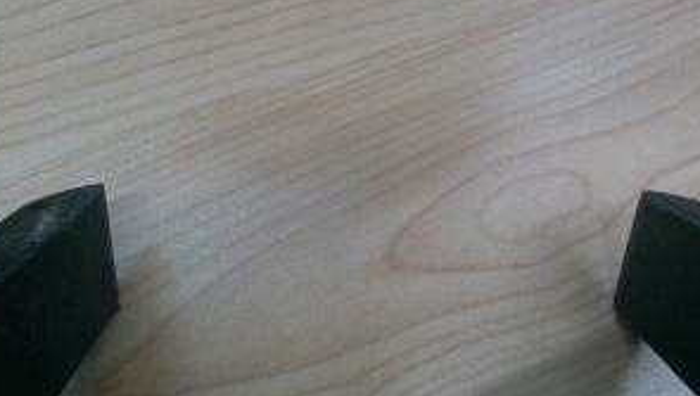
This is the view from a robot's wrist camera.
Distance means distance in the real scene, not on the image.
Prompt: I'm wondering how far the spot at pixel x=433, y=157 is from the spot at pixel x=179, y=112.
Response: 5.6 cm

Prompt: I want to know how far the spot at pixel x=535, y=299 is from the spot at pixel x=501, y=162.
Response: 2.9 cm

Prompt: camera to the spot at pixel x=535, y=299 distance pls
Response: 9.9 cm

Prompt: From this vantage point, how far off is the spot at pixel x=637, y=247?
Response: 8.5 cm

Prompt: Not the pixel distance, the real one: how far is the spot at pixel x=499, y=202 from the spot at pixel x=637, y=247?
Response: 2.8 cm

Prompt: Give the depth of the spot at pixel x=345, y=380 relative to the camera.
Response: 9.1 cm

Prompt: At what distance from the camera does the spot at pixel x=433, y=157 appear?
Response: 11.1 cm

